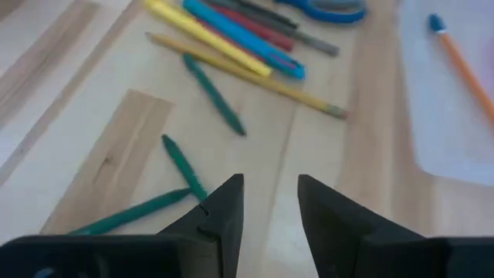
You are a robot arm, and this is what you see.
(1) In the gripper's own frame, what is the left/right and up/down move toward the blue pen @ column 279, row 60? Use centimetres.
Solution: right 1.7 cm; up 4.5 cm
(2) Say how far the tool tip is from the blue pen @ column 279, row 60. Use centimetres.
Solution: 14.4 cm
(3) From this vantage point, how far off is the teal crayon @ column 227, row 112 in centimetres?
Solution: 20.2 cm
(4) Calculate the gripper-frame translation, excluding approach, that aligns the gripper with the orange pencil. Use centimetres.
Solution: right 20.1 cm; up 8.2 cm
